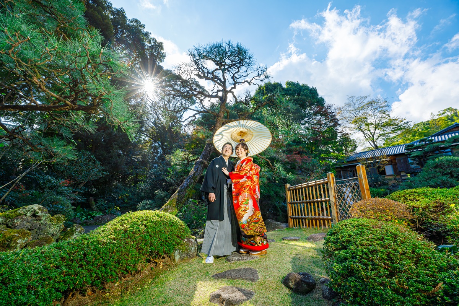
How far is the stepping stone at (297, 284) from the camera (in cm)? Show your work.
Edge pixels: (282, 282), (315, 282)
Physical size ≈ 34.1 cm
Size in pixels = 315 - 282 = 33 px
Focal length ≈ 200 px
Depth = focal length · physical size / size in pixels = 200 · 34.1 / 33 = 206.7 cm
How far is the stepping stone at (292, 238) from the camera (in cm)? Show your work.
Edge pixels: (281, 238), (300, 238)
Physical size ≈ 39.5 cm
Size in pixels = 300 - 281 = 19 px
Depth = focal length · physical size / size in pixels = 200 · 39.5 / 19 = 415.8 cm
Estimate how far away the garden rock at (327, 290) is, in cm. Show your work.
Edge pixels: (320, 278), (332, 299)
Physical size ≈ 21.8 cm
Size in pixels = √((332 - 320)² + (299 - 278)²) = 24 px
Depth = focal length · physical size / size in pixels = 200 · 21.8 / 24 = 181.7 cm
